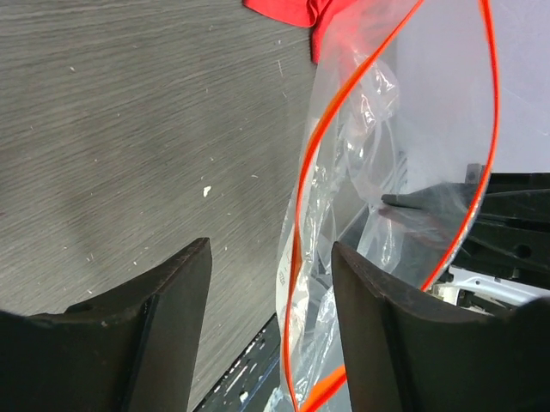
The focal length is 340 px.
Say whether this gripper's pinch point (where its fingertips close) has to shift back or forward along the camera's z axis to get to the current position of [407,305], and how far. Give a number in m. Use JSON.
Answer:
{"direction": "back", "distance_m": 0.073}

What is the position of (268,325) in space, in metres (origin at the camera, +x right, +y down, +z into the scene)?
(-0.008, 0.142, 0.403)

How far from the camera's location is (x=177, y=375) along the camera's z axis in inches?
3.84

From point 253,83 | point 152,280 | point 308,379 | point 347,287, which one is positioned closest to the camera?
point 152,280

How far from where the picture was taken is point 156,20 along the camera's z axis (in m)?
0.226

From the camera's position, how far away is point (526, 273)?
0.701 feet

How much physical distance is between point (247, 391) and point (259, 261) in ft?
0.517

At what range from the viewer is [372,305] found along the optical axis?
0.087 meters

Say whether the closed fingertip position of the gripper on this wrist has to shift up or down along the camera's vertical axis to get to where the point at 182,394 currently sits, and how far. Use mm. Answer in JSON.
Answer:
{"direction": "down", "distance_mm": 41}

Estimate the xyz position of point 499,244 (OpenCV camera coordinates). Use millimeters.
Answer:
(135, 22, 201)

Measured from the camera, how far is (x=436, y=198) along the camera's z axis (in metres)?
0.204

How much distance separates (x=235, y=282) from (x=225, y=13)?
0.244 metres

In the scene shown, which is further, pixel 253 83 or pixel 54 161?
pixel 253 83

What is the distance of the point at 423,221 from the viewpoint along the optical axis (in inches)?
7.98

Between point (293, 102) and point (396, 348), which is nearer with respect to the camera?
point (396, 348)

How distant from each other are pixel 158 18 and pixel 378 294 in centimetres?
23.2

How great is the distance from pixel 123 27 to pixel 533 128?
2.269 ft

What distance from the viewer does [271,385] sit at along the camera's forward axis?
424 mm

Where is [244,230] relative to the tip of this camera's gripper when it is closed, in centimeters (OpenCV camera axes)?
(-2.9, 0.6, 18.8)

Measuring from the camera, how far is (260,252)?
14.49 inches

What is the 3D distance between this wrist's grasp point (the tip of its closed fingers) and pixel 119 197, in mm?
129

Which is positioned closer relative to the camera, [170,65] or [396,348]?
[396,348]

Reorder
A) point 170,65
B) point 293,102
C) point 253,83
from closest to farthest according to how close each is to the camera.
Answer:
point 170,65, point 253,83, point 293,102

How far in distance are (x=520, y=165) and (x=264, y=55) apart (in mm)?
587

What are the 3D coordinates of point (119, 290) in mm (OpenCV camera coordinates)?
(-41, 22, 88)

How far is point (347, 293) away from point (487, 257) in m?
0.159

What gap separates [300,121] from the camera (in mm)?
389
